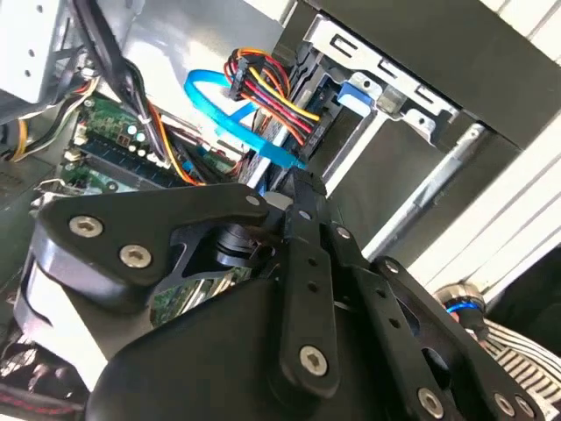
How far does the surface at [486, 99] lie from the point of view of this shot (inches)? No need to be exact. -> 6 in
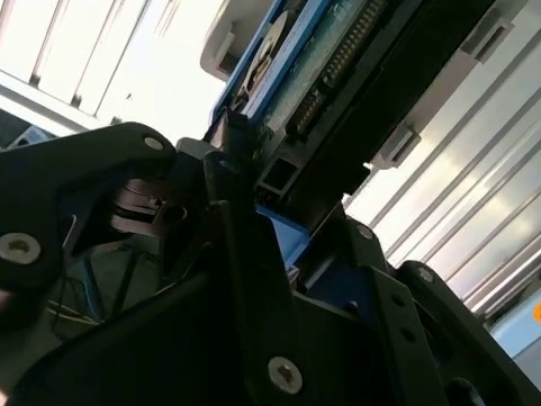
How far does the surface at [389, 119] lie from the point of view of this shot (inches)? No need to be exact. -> 4 in
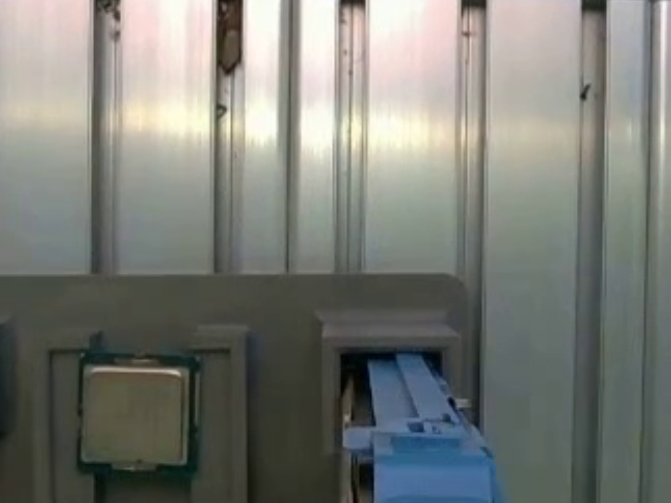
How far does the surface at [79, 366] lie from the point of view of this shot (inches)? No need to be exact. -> 10 in
